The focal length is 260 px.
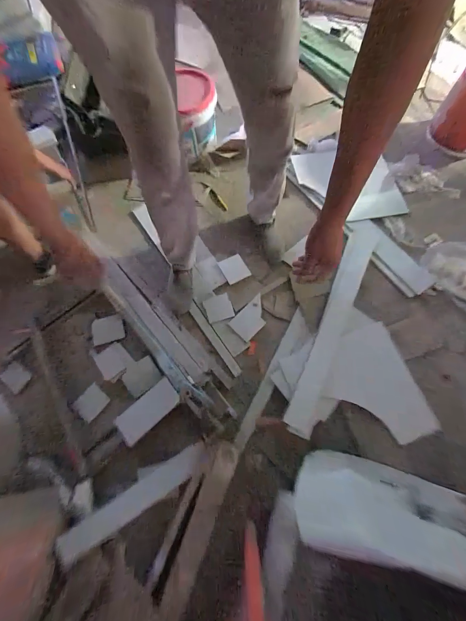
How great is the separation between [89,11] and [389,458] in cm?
121.0

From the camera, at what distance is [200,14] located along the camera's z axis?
44.8 cm

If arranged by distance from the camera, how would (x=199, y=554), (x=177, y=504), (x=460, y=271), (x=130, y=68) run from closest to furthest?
1. (x=130, y=68)
2. (x=199, y=554)
3. (x=177, y=504)
4. (x=460, y=271)

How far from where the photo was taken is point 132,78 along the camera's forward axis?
45.7 centimetres

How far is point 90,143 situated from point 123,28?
38.16 inches

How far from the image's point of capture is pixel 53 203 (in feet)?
3.705

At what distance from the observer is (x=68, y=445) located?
2.810ft

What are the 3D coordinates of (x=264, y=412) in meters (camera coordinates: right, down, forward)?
(0.105, 0.335, 0.884)

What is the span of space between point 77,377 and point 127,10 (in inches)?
39.82

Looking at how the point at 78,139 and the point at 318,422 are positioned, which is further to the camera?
the point at 78,139

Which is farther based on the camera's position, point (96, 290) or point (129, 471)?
point (96, 290)

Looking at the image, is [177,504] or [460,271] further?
[460,271]

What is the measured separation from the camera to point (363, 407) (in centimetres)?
87.7

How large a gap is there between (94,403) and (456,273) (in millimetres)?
1389

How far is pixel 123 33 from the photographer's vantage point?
1.372 feet

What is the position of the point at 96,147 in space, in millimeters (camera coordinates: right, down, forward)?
(-638, -762, 1192)

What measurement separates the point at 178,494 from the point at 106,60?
1.057 meters

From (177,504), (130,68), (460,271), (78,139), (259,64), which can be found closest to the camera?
(130,68)

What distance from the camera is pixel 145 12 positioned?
0.416m

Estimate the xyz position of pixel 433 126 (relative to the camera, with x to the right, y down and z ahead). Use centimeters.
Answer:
(94.2, -86.9, 120.9)

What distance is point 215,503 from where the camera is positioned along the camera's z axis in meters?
0.767

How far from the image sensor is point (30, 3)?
60.22 inches

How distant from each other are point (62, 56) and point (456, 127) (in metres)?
2.314
